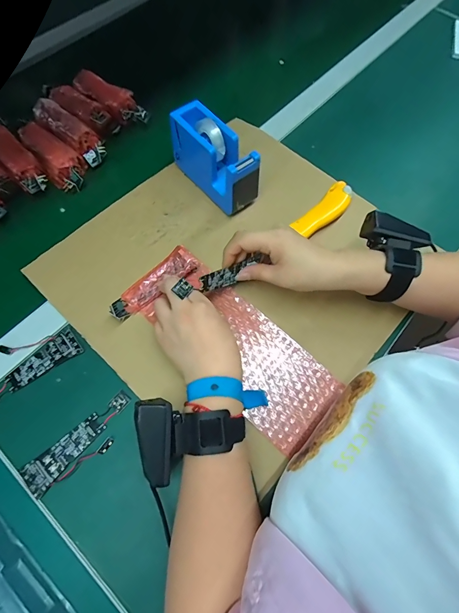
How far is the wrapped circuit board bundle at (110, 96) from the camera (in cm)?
49.5
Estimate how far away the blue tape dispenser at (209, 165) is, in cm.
41.5
